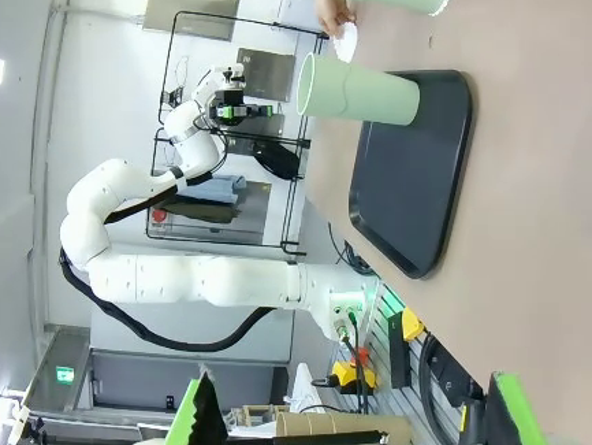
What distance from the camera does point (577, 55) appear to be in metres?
0.367

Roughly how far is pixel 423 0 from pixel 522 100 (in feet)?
0.851

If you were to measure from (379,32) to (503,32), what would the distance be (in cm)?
41.3

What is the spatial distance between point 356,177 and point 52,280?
433.8 cm

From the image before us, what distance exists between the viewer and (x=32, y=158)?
3.791 meters

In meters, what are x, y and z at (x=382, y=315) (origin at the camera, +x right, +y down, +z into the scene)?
(0.184, 0.200, 1.045)

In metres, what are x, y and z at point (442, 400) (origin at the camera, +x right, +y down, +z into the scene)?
(0.246, 0.302, 0.780)

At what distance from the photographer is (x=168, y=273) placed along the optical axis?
1.059 metres

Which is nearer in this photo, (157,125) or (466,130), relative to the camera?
(466,130)

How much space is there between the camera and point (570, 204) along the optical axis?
369 millimetres

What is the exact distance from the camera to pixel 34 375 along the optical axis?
412.4 centimetres

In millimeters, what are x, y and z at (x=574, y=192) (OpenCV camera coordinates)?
(229, -27, 364)

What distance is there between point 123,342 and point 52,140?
81.95 inches

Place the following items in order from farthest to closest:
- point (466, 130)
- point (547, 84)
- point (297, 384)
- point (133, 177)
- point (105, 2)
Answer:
point (105, 2) → point (297, 384) → point (133, 177) → point (466, 130) → point (547, 84)

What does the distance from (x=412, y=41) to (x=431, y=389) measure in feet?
1.915

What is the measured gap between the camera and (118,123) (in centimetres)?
418.3

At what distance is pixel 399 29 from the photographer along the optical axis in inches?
30.03

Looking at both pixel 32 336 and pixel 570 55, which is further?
pixel 32 336

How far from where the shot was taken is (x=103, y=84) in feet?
13.311

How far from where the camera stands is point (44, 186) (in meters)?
4.137

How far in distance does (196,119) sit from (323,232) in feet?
9.432

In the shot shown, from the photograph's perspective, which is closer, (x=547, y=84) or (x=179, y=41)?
(x=547, y=84)

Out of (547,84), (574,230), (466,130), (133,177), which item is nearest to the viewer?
(574,230)
